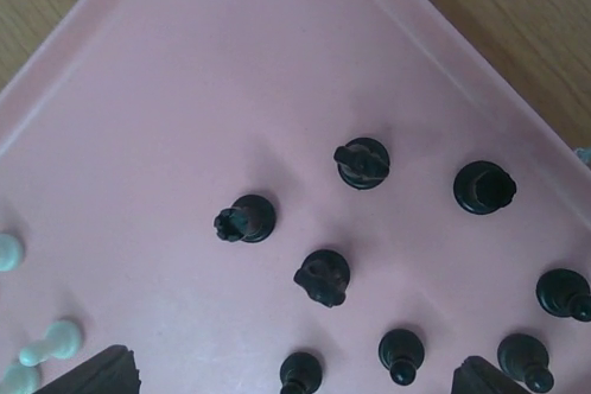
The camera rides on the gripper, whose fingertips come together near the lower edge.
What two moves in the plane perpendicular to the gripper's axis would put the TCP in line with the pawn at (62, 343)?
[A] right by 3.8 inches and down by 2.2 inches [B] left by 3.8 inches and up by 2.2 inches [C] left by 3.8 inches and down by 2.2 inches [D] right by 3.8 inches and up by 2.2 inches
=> C
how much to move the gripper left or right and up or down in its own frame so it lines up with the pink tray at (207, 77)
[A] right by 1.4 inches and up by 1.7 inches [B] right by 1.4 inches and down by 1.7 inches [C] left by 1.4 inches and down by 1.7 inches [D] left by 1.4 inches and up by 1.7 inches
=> D
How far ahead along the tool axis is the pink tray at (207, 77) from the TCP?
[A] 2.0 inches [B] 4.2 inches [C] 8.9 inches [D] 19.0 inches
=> B
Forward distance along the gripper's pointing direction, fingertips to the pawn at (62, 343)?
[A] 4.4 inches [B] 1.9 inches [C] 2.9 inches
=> C
